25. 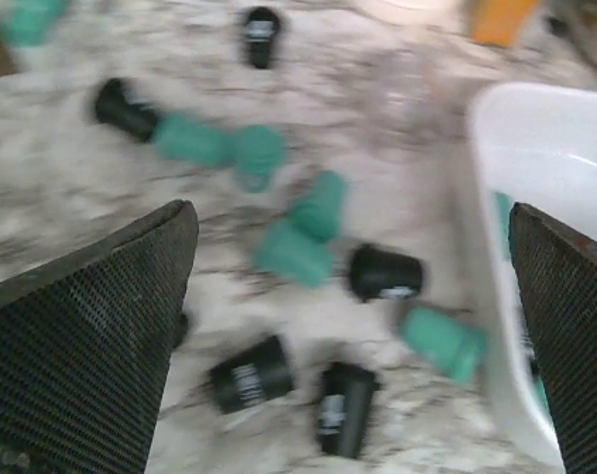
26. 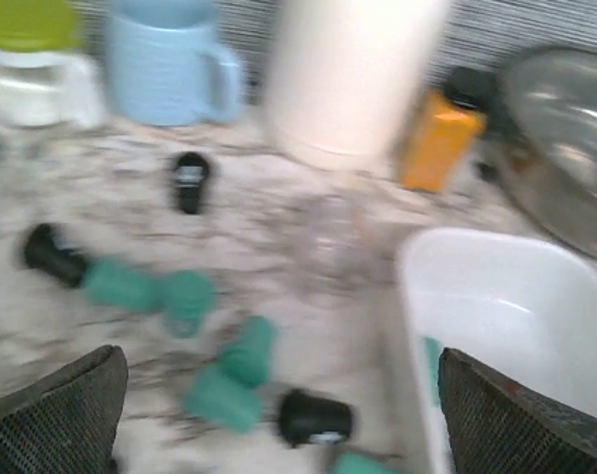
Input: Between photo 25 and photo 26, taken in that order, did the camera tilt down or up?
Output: up
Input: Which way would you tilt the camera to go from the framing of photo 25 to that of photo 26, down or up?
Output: up
